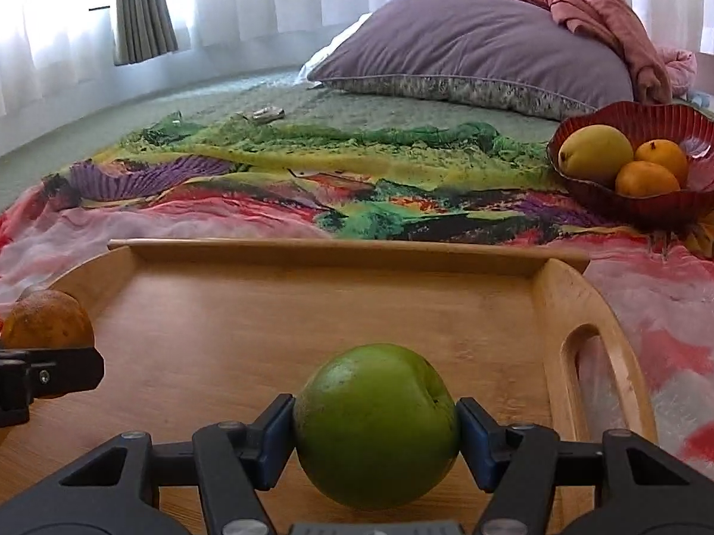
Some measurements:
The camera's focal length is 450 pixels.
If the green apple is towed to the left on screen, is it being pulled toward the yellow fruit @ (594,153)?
no
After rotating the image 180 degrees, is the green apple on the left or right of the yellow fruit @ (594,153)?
right
